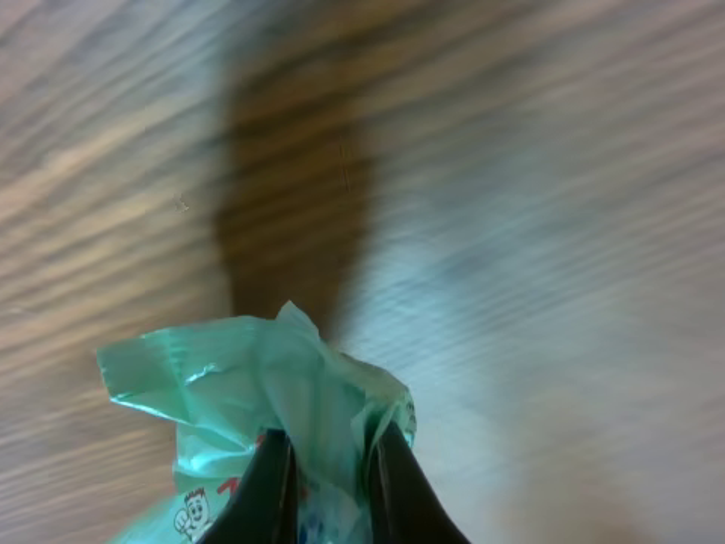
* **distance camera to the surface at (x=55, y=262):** 13.5 cm
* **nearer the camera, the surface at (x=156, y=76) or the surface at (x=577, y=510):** The surface at (x=156, y=76)
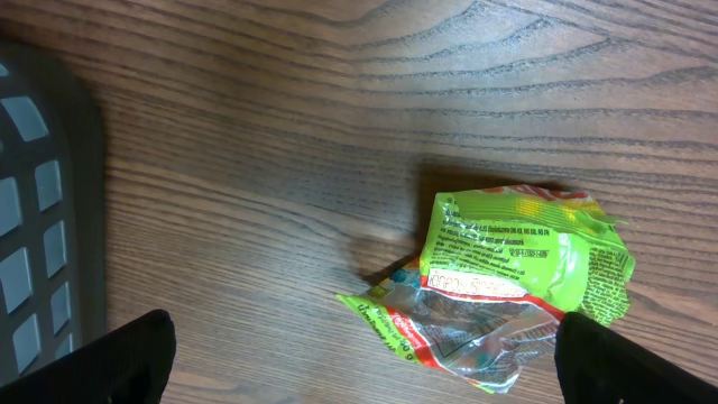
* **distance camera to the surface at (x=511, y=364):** 20.6 cm
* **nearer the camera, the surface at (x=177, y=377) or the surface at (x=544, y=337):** The surface at (x=544, y=337)
